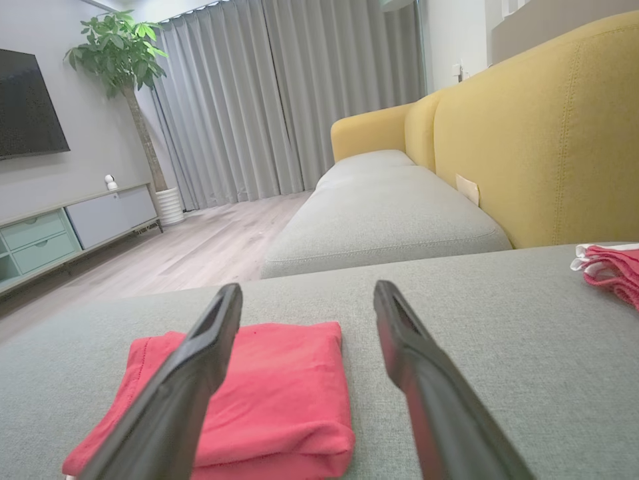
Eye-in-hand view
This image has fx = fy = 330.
1. How far is it from the folded garment at (283,387) over to point (447,23)? Answer in m. Leave out the unit.
2.72
2. What's the straight distance from point (169,240) over to point (586,156)? Answer in m. Leave out the unit.
2.82
3. Taking depth into account, what's the distance between point (527,226) and point (82,241)? Answer in m. Leave out the unit.
2.63
4. Distance, point (122,175) to point (252,227)? Answer in m. Leave out the unit.
1.64
5. Can you tell me which is farther away, point (82,241) or point (527,226)?
point (82,241)
